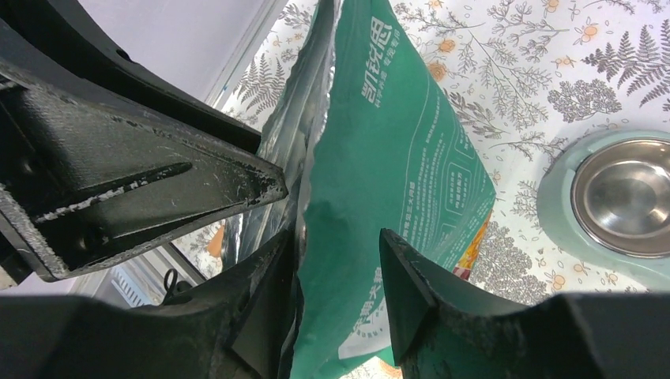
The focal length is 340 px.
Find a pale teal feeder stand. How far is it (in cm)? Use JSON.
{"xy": [604, 193], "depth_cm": 37.4}
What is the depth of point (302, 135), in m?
0.138
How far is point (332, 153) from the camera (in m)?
0.141
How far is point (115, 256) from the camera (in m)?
0.123
